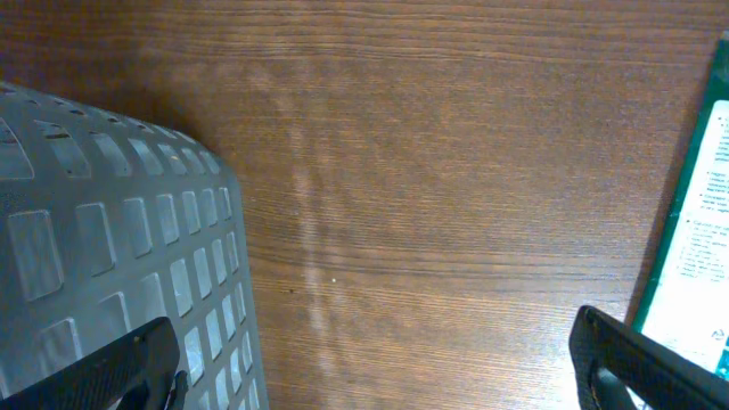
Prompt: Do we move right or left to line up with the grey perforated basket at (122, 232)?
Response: It's left for the grey perforated basket.

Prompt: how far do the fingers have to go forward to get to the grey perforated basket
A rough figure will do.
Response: Approximately 6 centimeters.

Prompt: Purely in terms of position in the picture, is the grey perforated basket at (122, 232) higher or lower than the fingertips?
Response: In the picture, the grey perforated basket at (122, 232) appears higher than the fingertips.

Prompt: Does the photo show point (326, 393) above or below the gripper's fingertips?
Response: Point (326, 393) appears below the gripper's fingertips in the photo.

